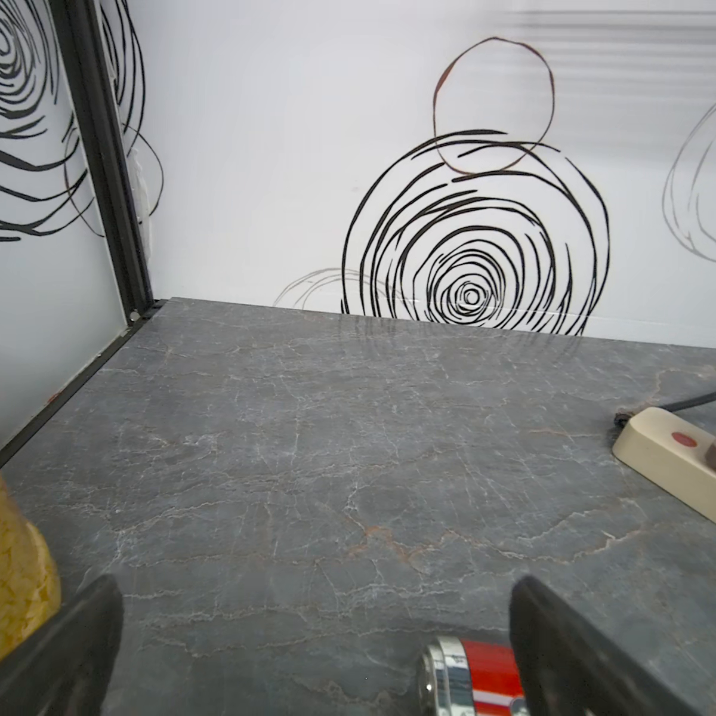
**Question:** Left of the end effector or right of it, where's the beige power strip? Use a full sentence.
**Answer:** Relative to the gripper, the beige power strip is on the right.

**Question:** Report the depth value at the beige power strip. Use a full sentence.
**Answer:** The camera sees the beige power strip at a depth of 28.2 cm.

